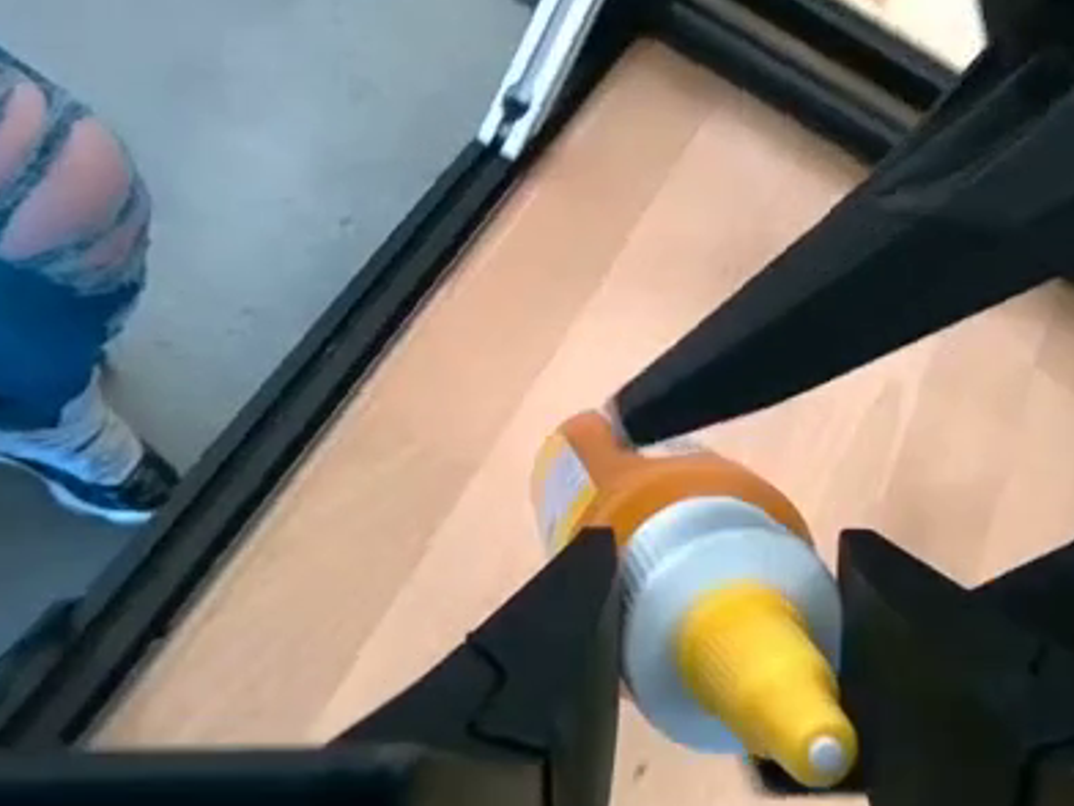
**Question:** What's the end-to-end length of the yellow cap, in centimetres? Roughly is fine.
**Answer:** 2

